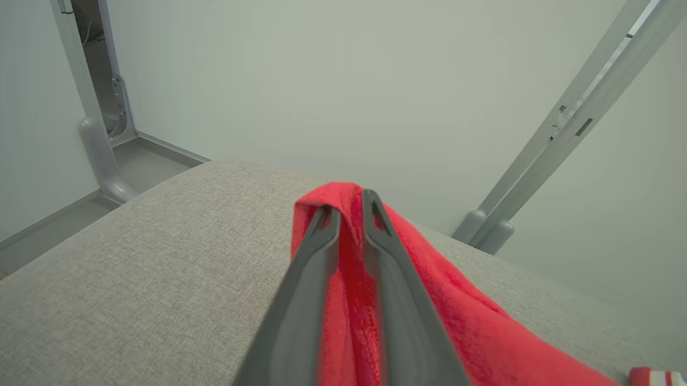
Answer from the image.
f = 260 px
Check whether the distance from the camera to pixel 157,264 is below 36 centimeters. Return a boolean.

True

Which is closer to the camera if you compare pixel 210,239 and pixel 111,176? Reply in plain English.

It's pixel 210,239.

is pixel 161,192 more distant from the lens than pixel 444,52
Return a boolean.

False

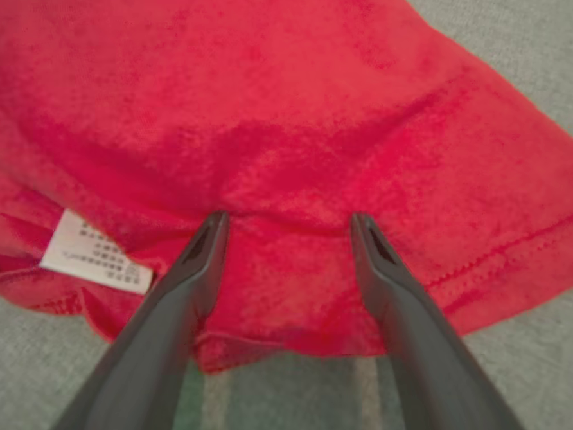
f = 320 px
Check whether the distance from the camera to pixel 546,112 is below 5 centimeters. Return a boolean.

False

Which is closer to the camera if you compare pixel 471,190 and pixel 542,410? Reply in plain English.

It's pixel 542,410.

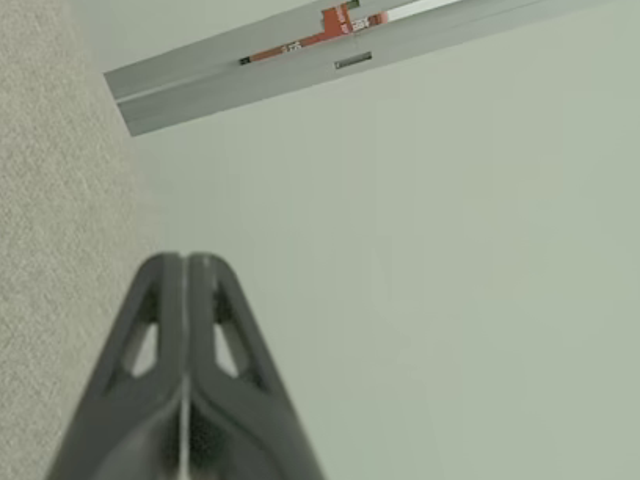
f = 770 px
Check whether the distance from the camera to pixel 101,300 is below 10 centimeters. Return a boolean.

False

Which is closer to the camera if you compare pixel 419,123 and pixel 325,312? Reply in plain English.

It's pixel 419,123.

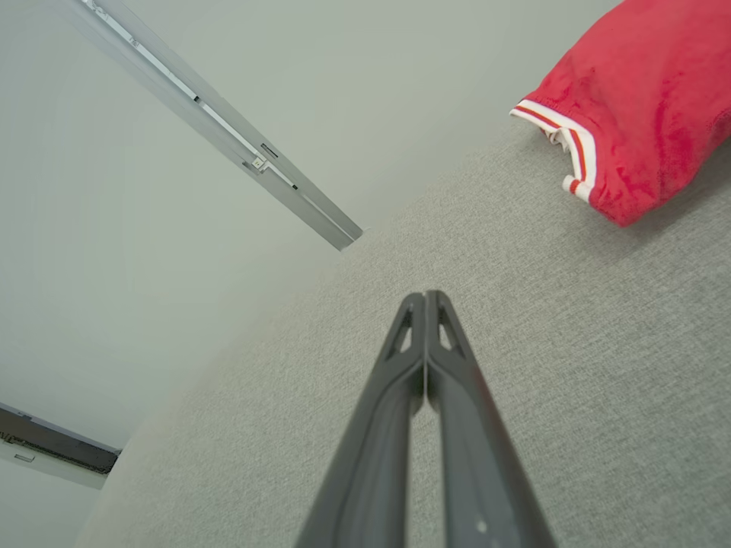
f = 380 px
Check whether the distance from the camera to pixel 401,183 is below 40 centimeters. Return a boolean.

False

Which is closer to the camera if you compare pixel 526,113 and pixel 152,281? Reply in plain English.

It's pixel 526,113.

